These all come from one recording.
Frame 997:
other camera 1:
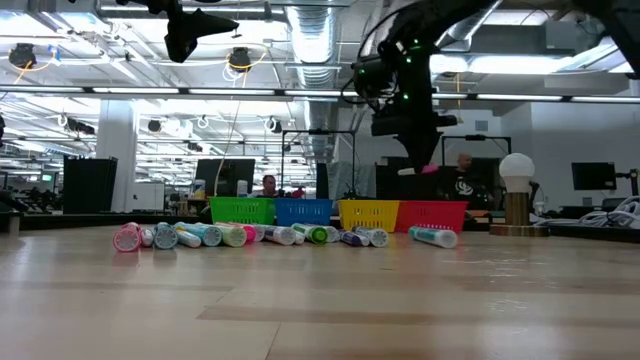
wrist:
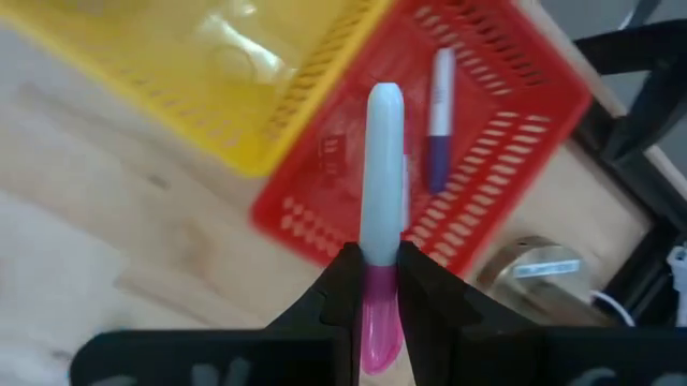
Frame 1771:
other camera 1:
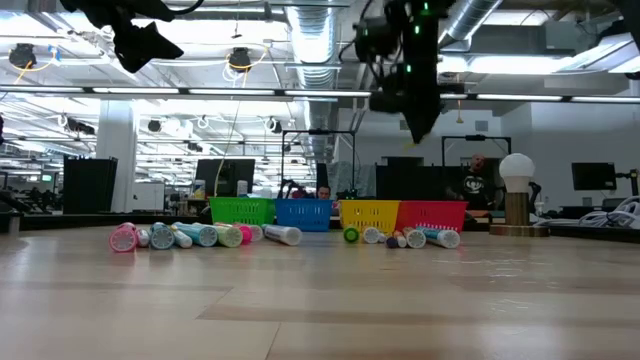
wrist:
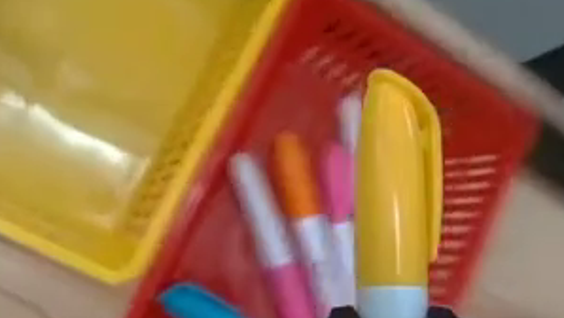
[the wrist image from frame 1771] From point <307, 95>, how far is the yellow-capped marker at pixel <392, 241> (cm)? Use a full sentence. distance from point <307, 95> to the yellow-capped marker at pixel <392, 241> is roughly 19.1 cm
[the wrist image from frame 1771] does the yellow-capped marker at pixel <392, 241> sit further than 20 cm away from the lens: No.
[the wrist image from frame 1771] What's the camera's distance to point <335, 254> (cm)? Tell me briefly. Point <335, 254> sits 26.9 cm from the camera.
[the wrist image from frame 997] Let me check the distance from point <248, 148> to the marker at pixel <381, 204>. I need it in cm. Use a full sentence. The actual distance between point <248, 148> and the marker at pixel <381, 204> is close to 8.3 cm.
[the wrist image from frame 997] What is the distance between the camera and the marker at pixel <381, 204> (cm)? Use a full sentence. Seen from the camera, the marker at pixel <381, 204> lies at a depth of 9.7 cm.
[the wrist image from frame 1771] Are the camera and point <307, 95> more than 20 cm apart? Yes.
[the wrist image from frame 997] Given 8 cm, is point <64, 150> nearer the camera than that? No.
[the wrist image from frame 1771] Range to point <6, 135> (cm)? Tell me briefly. The depth at point <6, 135> is 25.0 cm.
